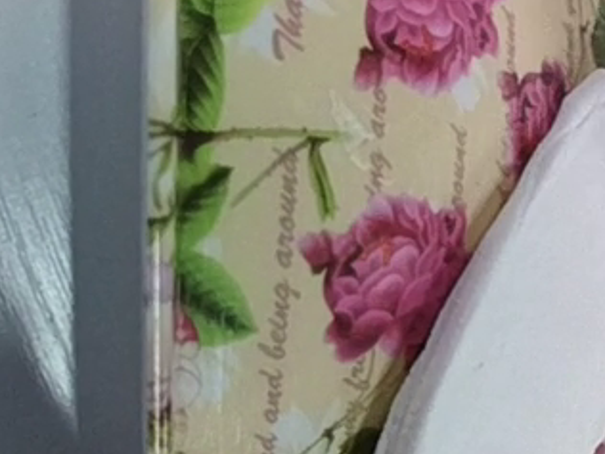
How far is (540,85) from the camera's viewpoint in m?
0.132

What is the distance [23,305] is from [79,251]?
1.0cm

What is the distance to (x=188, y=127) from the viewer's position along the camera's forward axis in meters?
0.085

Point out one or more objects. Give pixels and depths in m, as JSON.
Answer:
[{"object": "dough", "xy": [548, 336], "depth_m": 0.137}]

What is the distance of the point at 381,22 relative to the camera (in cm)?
10.2

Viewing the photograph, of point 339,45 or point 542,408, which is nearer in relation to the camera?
point 339,45

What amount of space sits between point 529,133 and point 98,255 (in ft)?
0.301

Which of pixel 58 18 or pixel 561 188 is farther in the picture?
pixel 561 188

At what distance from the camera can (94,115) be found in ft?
0.262

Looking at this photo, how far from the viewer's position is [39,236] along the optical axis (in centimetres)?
7.8

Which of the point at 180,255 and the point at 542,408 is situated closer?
the point at 180,255

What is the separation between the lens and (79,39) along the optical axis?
3.03 inches

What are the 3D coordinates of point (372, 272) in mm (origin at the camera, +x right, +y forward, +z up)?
(12, 109, -8)

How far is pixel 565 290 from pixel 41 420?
11.1cm

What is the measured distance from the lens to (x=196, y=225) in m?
0.088

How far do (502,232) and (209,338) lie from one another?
0.205 feet

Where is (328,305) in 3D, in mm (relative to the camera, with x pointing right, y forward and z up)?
(4, 104, -12)

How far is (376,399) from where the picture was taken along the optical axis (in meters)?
0.115
